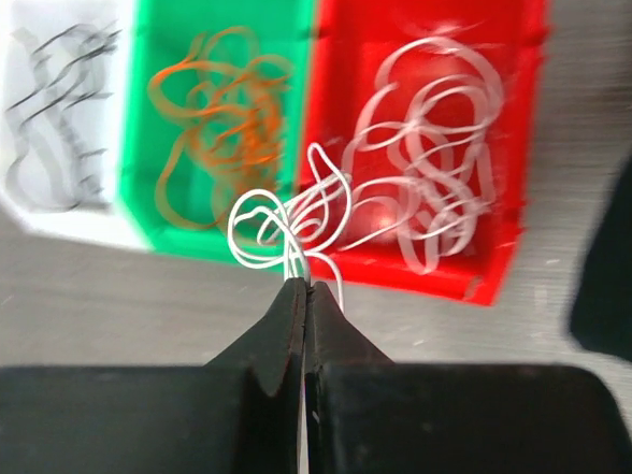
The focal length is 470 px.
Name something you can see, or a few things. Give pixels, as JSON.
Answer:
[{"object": "white cable", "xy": [291, 228]}]

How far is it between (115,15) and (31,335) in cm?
28.7

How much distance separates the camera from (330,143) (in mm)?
292

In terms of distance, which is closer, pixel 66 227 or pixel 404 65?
pixel 404 65

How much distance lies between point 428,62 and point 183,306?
0.26 metres

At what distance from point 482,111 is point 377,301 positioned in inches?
5.73

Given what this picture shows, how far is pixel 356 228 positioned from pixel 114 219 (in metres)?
0.18

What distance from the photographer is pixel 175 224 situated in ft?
1.11

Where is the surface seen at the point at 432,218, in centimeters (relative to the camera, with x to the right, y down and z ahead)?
(7.3, -1.1, 29.1)

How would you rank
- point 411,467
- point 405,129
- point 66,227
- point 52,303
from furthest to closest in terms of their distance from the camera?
point 52,303
point 66,227
point 405,129
point 411,467

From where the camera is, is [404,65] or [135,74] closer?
[135,74]

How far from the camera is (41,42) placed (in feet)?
1.12

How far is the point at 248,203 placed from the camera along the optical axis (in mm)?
341

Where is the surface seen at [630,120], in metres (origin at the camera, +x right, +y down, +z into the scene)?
(0.196, -0.072, 0.288)

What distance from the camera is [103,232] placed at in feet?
1.12

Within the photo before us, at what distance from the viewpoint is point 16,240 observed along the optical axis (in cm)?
41.5

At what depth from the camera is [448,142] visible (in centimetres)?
30.8

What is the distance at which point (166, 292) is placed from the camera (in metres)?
0.38
